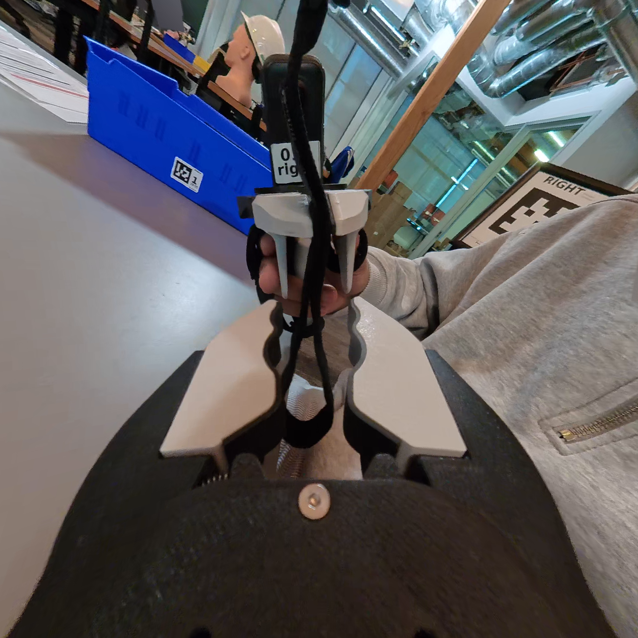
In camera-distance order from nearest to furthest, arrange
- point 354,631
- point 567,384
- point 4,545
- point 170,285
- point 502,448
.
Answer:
1. point 354,631
2. point 502,448
3. point 4,545
4. point 567,384
5. point 170,285

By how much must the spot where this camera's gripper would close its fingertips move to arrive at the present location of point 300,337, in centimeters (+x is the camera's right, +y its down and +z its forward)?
(-1.0, 2.0, 1.5)

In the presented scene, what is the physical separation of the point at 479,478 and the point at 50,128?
1.668ft

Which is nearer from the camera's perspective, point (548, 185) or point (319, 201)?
point (319, 201)

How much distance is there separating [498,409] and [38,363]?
0.981 feet

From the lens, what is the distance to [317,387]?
0.26 meters

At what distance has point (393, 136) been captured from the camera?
2.45 m

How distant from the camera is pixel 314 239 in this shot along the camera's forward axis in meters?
0.11

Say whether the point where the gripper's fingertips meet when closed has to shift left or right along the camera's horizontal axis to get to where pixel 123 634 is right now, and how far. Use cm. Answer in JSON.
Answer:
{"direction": "left", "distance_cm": 2.5}

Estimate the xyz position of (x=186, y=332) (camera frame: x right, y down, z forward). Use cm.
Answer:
(-10.7, 1.1, 21.5)

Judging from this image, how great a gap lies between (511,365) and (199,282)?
0.30 m

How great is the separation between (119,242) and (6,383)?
15.7 centimetres

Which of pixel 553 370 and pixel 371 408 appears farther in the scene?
pixel 553 370

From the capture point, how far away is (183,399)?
0.07 metres

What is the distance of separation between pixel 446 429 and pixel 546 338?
0.22 metres

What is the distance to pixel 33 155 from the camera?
0.27 metres

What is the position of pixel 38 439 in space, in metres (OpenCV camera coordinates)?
(-0.127, 0.054, 0.121)

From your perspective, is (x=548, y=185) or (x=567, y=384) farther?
(x=548, y=185)

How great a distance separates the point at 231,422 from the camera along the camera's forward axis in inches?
2.71

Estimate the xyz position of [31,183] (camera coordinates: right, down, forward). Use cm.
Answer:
(-25.2, -11.9, 23.5)

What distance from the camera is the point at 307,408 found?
0.23 metres

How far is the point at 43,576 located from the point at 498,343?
292 millimetres

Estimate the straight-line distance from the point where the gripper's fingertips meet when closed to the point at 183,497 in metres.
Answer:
0.11

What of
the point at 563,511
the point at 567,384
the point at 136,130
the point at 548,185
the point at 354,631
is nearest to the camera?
the point at 354,631

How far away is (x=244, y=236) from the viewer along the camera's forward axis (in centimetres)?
42.1

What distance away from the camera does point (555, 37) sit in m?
2.19

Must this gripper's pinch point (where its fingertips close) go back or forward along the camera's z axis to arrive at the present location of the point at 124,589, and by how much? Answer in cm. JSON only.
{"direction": "back", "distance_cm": 10.4}
